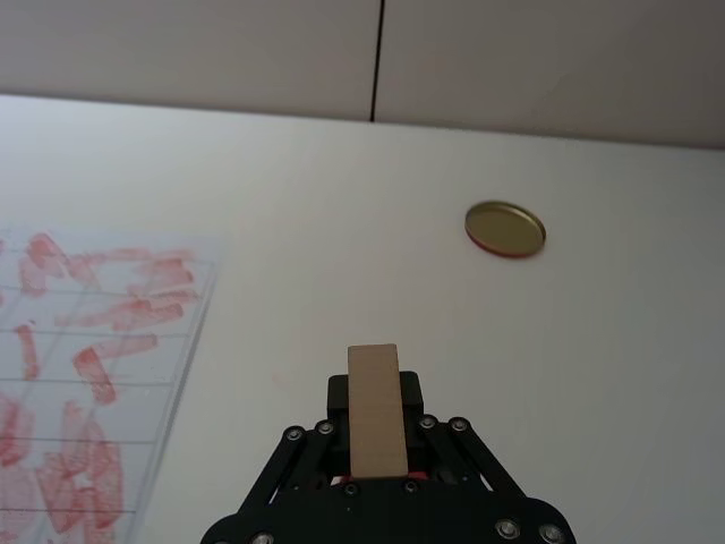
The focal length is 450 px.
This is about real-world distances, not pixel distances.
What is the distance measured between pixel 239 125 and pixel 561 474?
41.0 centimetres

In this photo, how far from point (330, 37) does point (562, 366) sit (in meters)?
0.36

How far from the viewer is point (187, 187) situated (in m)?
0.38

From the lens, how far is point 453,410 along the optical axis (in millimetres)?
279

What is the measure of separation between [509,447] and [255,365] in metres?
0.17

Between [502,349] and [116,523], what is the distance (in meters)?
0.25

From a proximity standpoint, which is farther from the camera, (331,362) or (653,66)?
(653,66)

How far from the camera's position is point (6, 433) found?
24.3cm

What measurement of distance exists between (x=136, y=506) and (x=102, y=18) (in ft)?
1.40

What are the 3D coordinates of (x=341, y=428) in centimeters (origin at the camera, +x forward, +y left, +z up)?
(14.4, 0.8, -5.1)

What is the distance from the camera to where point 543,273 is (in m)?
0.36

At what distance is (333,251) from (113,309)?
0.527 ft

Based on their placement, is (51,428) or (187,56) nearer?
(51,428)

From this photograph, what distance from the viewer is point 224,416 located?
0.27 m

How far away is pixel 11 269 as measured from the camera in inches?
12.42

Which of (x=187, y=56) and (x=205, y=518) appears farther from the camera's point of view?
(x=187, y=56)

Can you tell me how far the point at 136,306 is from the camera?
0.994 ft

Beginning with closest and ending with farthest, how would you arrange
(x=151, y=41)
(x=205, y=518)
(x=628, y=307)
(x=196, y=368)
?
1. (x=205, y=518)
2. (x=196, y=368)
3. (x=628, y=307)
4. (x=151, y=41)

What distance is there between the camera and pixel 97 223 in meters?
0.35

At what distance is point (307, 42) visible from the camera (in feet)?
1.42

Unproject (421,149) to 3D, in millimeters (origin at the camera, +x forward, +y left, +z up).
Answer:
(454, -58, 125)

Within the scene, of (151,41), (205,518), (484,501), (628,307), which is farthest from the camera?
(151,41)

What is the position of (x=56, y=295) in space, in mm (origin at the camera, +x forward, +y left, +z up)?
(305, 214, -16)
